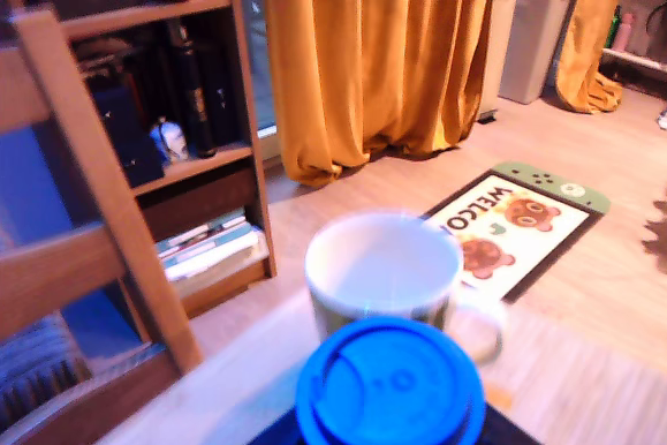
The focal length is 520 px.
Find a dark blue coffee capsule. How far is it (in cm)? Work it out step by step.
Pixel: (391, 398)
Opposite edges: (295, 404), (485, 404)
Apparent size = 485 - 295 = 190 px
Actual size ≈ 3.6 cm
Distance = focal length * actual size / apparent size = 520 * 3.6 / 190 = 9.9 cm
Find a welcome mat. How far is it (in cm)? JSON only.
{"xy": [507, 220], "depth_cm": 173.6}
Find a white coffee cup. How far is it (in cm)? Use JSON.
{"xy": [381, 271], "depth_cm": 31.9}
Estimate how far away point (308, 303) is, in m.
0.365
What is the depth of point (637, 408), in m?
0.298
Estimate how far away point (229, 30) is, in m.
1.061
